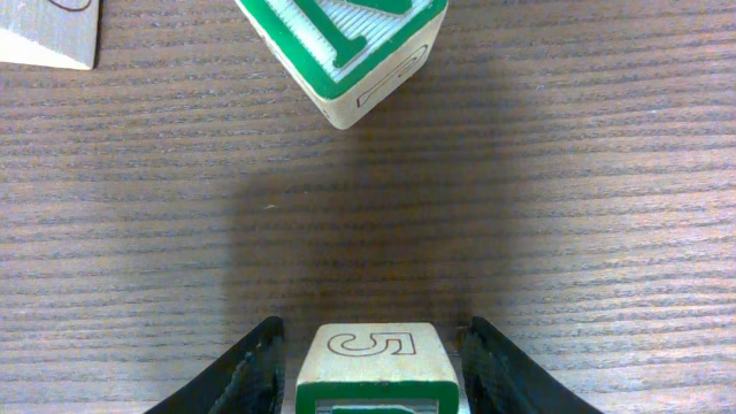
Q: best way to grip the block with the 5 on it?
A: pinch its left and right sides
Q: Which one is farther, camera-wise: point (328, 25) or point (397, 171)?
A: point (397, 171)
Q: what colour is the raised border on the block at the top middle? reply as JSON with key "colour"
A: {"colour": "green"}
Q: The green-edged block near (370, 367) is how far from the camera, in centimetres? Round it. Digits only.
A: 7
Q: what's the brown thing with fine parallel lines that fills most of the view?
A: wood-grain surface, likely a tabletop
